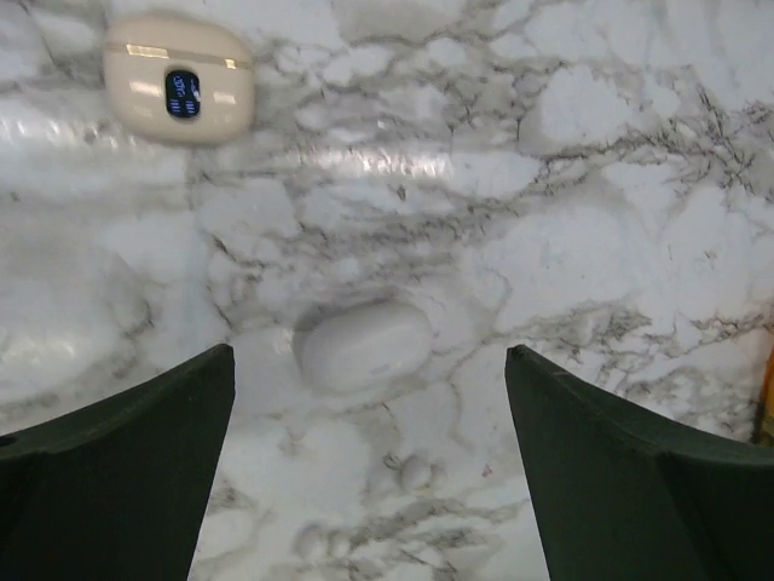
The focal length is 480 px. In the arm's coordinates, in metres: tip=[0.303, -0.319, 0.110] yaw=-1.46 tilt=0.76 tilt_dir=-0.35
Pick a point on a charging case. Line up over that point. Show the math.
Charging case: pixel (178, 73)
Going straight down, the gripper lands at: (303, 298)
Error right in the picture ~ -0.049 m
Error up in the picture ~ 0.094 m
Picture right, in the arm's axes = (cos(yaw), sin(yaw)) = (cos(-1.46), sin(-1.46)) = (0.111, -0.994)
Picture up, in the arm's axes = (-sin(yaw), cos(yaw)) = (0.994, 0.111)
Move = error right * picture right + error up * picture up = -0.049 * (0.111, -0.994) + 0.094 * (0.994, 0.111) = (0.088, 0.059) m
New position = tip + move = (0.303, -0.319) + (0.088, 0.059) = (0.391, -0.260) m
Length of the move = sqrt(0.088**2 + 0.059**2) = 0.106 m
Lined up before moving (within 0.02 m)? 0.106 >= 0.02, so no
